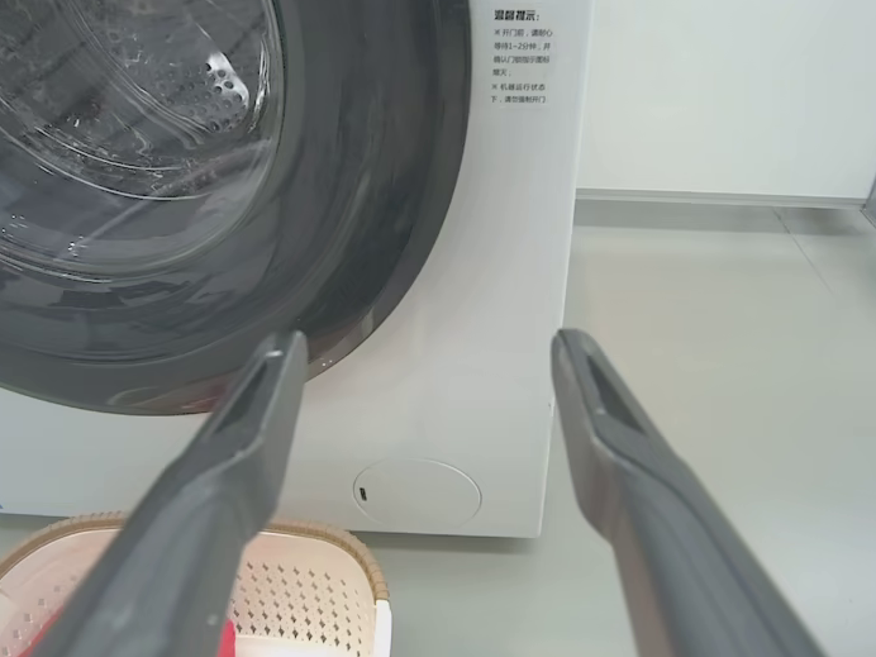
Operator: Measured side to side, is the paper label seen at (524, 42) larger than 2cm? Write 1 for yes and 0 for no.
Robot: 1
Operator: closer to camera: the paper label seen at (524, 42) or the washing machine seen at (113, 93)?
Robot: Of the paper label seen at (524, 42) and the washing machine seen at (113, 93), the one in front from the camera's view is the paper label.
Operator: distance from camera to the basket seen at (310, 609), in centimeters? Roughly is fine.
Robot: Relative to the camera, the basket seen at (310, 609) sits at a depth of 50cm.
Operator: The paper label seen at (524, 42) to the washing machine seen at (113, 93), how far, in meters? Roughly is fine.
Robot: Measured point to point, the paper label seen at (524, 42) and the washing machine seen at (113, 93) are 0.26m apart.
